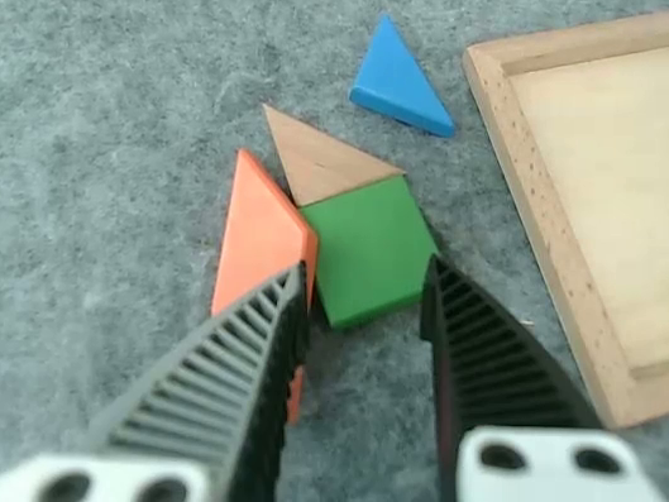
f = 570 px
<question>Compared with the plain tan wooden triangle, is the green square down or up in the picture?</question>
<answer>down</answer>
<question>Is the width of the green square over 0.08 m? Answer yes or no.</question>
<answer>No.</answer>
